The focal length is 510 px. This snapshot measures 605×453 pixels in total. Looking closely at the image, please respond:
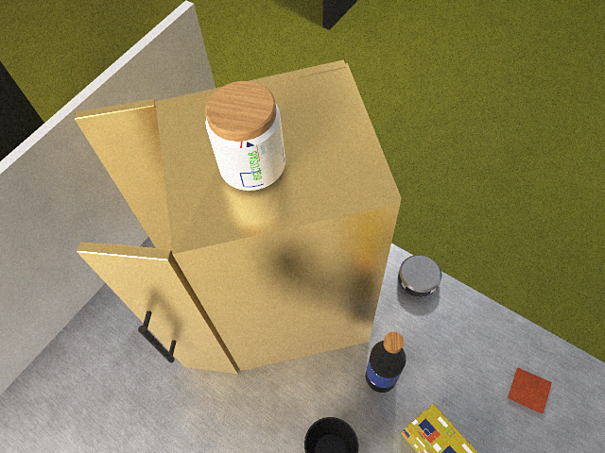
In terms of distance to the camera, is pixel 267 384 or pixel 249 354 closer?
pixel 249 354

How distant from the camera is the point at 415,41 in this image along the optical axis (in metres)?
2.44

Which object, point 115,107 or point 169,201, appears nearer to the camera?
point 169,201

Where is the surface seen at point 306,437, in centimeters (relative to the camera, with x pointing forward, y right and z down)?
(88.1, 0.7, 36.1)

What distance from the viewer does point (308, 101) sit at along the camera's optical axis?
677 mm

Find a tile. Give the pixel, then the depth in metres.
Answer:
(529, 390), 0.984 metres

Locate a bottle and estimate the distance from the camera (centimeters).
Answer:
[386,362], 85.8 centimeters

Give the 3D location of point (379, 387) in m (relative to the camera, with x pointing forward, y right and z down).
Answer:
(0.965, 0.142, 0.298)

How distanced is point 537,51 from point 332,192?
7.072 feet

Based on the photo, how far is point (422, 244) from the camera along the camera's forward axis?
1912 mm

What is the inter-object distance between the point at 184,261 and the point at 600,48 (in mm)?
2416

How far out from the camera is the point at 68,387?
1022mm

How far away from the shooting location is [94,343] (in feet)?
3.50

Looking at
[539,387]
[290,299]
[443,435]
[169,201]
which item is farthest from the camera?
[539,387]

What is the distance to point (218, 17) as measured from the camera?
8.530 feet

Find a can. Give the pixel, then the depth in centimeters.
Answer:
[420,276], 107.6 centimeters

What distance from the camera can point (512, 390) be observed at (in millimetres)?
985

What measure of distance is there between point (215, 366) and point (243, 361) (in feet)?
0.20

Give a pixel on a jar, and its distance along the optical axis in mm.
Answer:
[246, 135], 524 mm

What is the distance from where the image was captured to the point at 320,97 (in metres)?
0.68

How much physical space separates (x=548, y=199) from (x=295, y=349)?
140.3cm
